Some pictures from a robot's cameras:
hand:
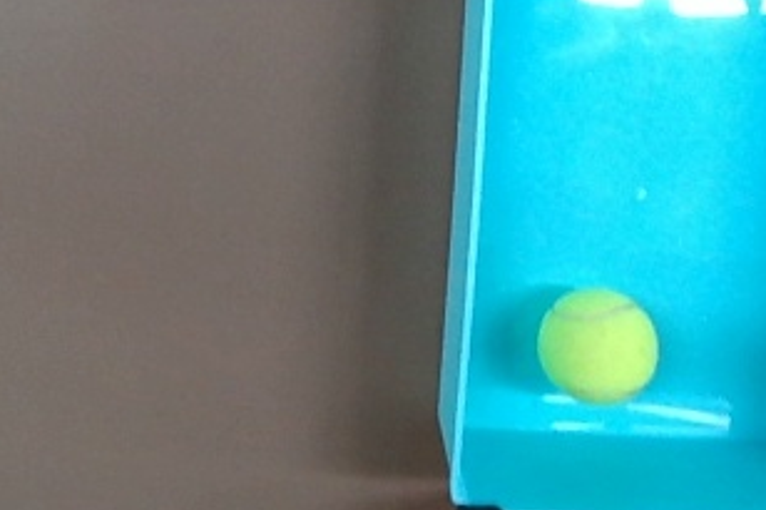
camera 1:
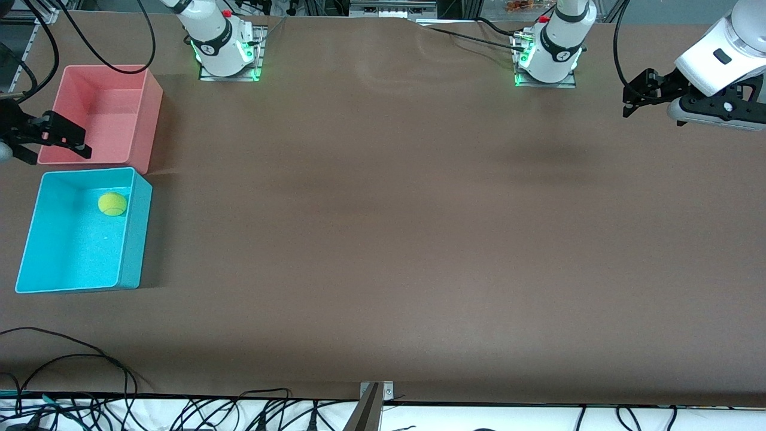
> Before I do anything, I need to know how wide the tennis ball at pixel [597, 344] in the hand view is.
6.4 cm.
